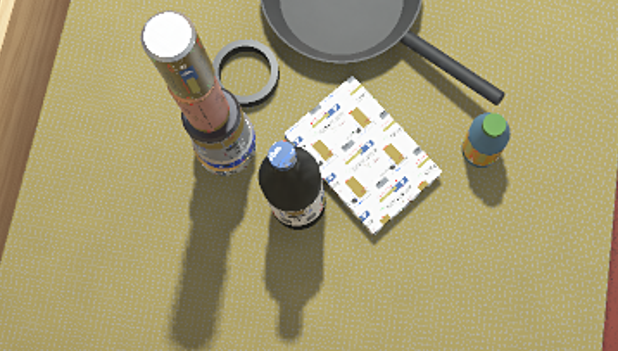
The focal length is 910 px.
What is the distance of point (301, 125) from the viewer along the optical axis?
1.292 meters

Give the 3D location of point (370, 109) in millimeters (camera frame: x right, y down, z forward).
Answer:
(87, -94, 1292)

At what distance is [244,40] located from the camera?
4.347 feet

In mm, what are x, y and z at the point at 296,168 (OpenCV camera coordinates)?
(-14, -8, 1038)

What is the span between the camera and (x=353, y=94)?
51.09 inches

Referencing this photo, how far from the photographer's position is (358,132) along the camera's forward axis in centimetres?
128.6

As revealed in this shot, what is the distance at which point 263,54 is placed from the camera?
4.366 feet

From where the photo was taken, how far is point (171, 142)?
52.13 inches

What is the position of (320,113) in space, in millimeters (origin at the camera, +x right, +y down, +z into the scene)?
(16, -89, 1294)

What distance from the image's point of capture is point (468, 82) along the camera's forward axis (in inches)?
49.36

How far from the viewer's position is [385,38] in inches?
52.39

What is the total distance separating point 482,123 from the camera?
1.171m

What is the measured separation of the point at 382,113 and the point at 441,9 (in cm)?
19.3
